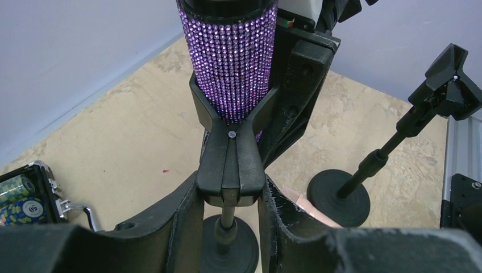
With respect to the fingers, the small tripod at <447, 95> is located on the right.
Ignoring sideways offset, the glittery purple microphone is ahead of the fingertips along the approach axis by 0.011 m.
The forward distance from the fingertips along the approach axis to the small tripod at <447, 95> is 0.084 m.
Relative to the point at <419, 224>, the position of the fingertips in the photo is higher.
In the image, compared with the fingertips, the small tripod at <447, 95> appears higher.
